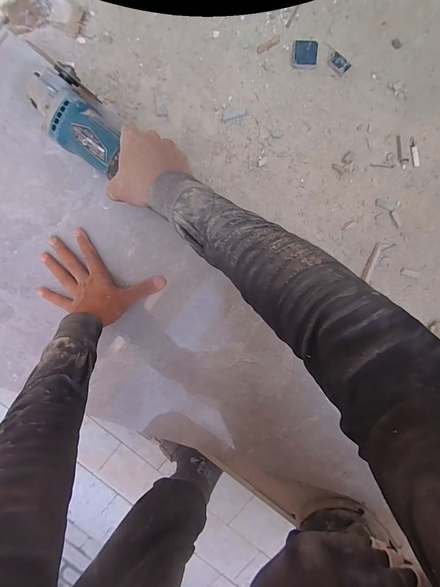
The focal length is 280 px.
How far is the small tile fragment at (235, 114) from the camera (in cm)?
47.3
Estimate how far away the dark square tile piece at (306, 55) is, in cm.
45.2
